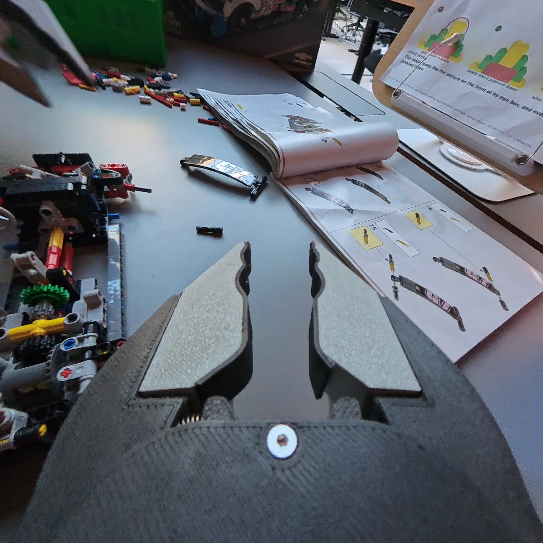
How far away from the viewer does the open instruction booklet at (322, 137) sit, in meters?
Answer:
0.31 meters.
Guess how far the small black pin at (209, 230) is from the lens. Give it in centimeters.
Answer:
24 centimeters.
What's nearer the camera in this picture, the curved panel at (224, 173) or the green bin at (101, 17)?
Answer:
The curved panel.
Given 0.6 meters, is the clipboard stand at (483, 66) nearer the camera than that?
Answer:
Yes.
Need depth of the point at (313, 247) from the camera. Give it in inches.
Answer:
5 inches.
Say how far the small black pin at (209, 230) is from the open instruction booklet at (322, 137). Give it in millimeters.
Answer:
191 millimeters.
